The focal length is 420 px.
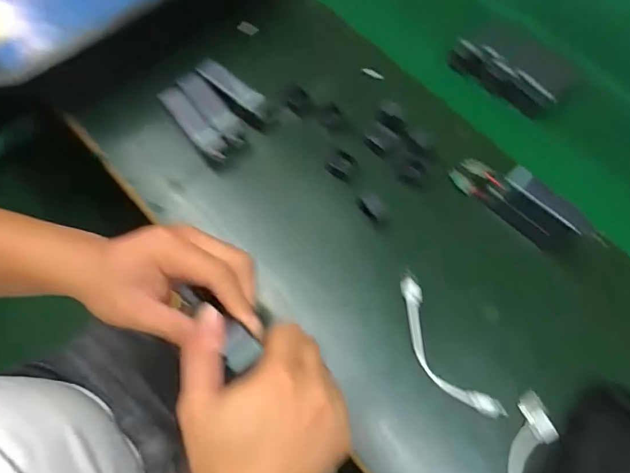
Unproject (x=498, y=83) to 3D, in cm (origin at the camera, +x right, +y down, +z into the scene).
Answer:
(22.1, -18.3, 50.0)

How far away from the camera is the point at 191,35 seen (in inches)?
21.18

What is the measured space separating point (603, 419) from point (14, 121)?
1.217m

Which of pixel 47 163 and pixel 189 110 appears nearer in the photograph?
pixel 189 110

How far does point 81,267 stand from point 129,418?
0.696 feet

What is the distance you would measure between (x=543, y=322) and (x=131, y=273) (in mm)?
393

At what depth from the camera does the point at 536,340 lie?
429 mm

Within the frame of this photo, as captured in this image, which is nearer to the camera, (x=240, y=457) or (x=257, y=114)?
(x=240, y=457)

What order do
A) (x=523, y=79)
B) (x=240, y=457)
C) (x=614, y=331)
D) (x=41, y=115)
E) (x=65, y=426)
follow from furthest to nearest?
(x=41, y=115)
(x=523, y=79)
(x=614, y=331)
(x=65, y=426)
(x=240, y=457)

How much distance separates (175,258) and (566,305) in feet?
1.237

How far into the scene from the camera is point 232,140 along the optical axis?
448 millimetres

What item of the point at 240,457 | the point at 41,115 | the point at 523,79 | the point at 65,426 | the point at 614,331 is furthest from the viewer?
the point at 41,115

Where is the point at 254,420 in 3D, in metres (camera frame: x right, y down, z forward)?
(-0.036, 0.111, 0.249)

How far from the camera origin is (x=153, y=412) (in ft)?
1.457

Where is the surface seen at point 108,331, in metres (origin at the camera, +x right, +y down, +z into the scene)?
(-0.249, 0.115, 0.516)

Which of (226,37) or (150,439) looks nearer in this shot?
(150,439)

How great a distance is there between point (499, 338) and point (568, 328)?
0.227ft

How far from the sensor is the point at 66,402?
39.6 cm

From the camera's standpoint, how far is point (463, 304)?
44.4 cm

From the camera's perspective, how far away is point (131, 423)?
43.3 cm

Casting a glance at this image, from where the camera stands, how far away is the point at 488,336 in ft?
1.459

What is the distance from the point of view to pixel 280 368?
26.9 centimetres

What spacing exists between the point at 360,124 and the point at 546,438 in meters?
0.349
